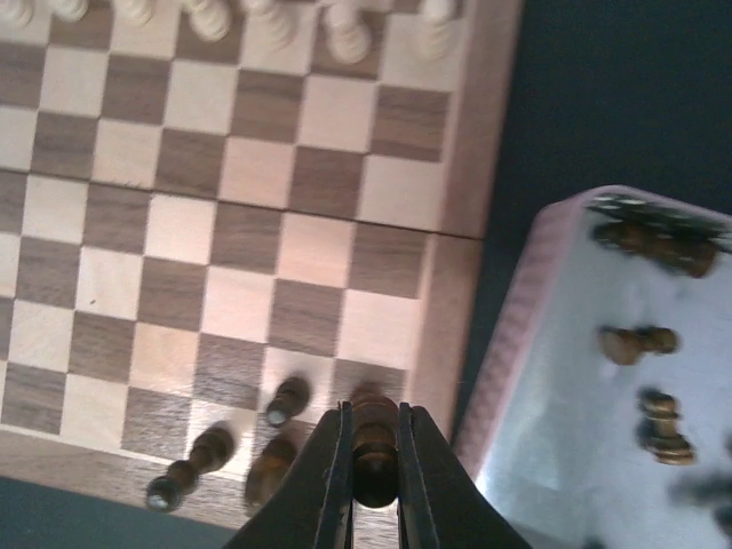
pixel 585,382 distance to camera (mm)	201
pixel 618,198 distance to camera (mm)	162
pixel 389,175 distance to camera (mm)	185
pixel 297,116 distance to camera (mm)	188
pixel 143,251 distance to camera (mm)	197
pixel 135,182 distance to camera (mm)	197
